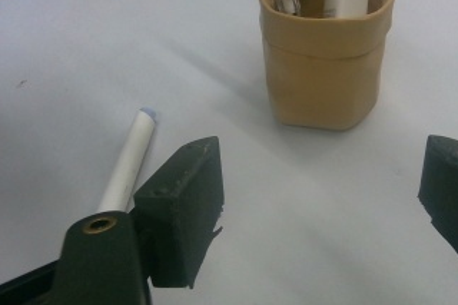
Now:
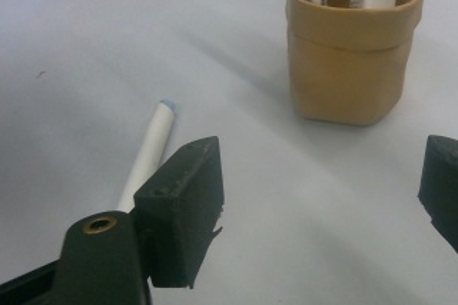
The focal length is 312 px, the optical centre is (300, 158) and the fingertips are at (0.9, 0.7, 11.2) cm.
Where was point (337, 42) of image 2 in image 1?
[310, 50]
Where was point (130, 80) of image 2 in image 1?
[111, 89]
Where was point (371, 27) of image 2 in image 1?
[341, 36]
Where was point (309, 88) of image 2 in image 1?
[287, 95]
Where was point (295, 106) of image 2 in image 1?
[274, 113]
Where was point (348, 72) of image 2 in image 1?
[322, 79]
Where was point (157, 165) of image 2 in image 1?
[140, 171]
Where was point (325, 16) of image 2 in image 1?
[297, 26]
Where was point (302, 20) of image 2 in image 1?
[275, 31]
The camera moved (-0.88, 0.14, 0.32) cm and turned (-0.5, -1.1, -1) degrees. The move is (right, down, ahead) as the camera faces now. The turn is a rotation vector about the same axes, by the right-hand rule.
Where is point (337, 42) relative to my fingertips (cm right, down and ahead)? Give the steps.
Same point in image 1: (310, 50)
Lens distortion: small
With the camera's turn undone = (310, 50) rotated by (0.5, 1.1, 1) degrees = (318, 47)
Shift in x = 318 − 337 = -19 px
Pixels from centre = 318 − 300 = 18 px
Depth = (focal length × move right − pixels from centre × move ahead) ÷ shift = (312 × (-0.88) − 18 × 0.32) ÷ (-19) = (-274.56 − 5.76) ÷ (-19) = -280.32 ÷ (-19) = 14.8 cm
Right of the camera = (x − centre x) × depth ÷ focal length = (337 − 300) × 14.8 ÷ 312 = 1.8 cm
Down from the camera = (y − centre y) × depth ÷ focal length = (42 − 158) × 14.8 ÷ 312 = -5.5 cm
From the fingertips = (right, down, depth) − fingertips = (1.8, -5.5, 14.8) − (0.9, 0.7, 11.2) = (0.9, -6.2, 3.6) cm
Between the fingers? no
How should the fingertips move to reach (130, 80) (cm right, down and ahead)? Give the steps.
Same point in image 1: (111, 89)
Lens distortion: small
With the camera's turn undone = (111, 89) rotated by (0.5, 1.1, 1) degrees = (120, 84)
Shift in x = 120 − 130 = -10 px
Pixels from centre = 120 − 300 = -180 px
Depth = (focal length × move right − pixels from centre × move ahead) ÷ shift = (312 × (-0.88) − (-180) × 0.32) ÷ (-10) = (-274.56 − (-57.6)) ÷ (-10) = -216.96 ÷ (-10) = 21.7 cm
Right of the camera = (x − centre x) × depth ÷ focal length = (130 − 300) × 21.7 ÷ 312 = -11.8 cm
Down from the camera = (y − centre y) × depth ÷ focal length = (80 − 158) × 21.7 ÷ 312 = -5.4 cm
From the fingertips = (right, down, depth) − fingertips = (-11.8, -5.4, 21.7) − (0.9, 0.7, 11.2) = (-12.7, -6.1, 10.5) cm
Between the fingers? no
